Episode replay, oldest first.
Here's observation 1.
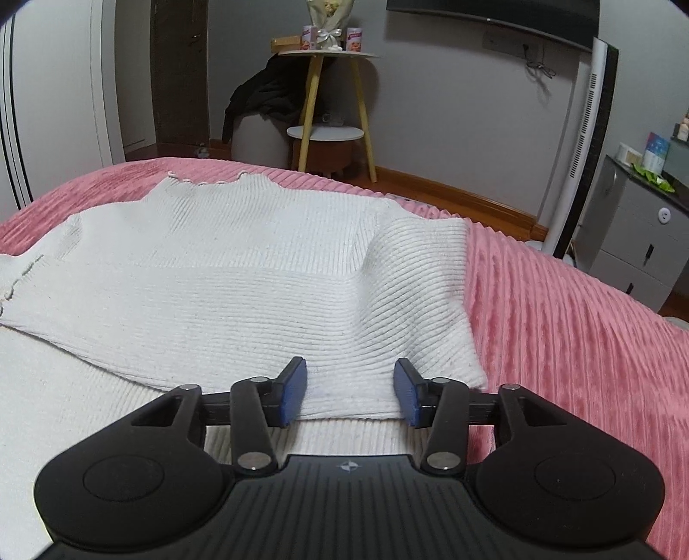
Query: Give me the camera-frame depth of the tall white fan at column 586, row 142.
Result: About 892 mm.
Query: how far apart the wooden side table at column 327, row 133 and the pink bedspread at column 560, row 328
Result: About 1490 mm.
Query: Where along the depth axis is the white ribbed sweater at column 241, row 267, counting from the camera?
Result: About 229 mm.
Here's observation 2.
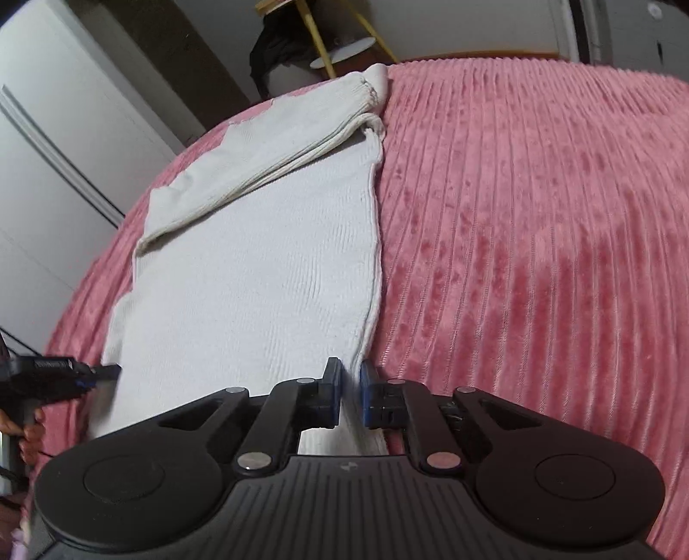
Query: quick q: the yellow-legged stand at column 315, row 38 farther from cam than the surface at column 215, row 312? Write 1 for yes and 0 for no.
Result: 1
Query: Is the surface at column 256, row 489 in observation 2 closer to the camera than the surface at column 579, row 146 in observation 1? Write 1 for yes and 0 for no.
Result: 1
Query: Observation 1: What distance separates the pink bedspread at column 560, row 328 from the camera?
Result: About 205 mm.
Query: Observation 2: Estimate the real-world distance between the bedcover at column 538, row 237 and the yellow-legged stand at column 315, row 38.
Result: About 1658 mm.
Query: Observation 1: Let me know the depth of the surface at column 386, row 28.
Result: About 1234 mm.
